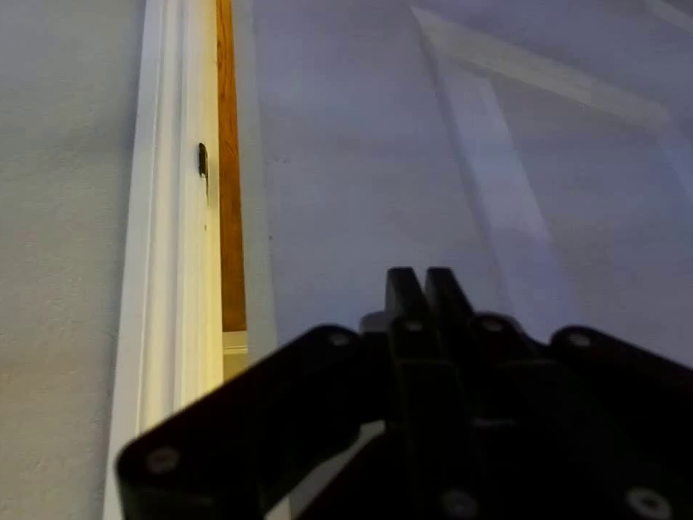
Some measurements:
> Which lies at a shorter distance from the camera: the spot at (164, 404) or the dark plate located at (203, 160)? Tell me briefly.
Should be the spot at (164, 404).
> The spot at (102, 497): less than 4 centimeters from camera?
no
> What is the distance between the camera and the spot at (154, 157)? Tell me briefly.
52.3 centimeters from the camera.
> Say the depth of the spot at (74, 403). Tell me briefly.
Close to 40.9 centimeters.
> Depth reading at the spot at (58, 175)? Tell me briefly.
Looks like 52.1 centimeters.
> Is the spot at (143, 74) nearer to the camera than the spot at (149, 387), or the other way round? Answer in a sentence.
That would be the spot at (149, 387).
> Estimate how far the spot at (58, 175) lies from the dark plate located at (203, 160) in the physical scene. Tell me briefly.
Approximately 14.2 centimeters.
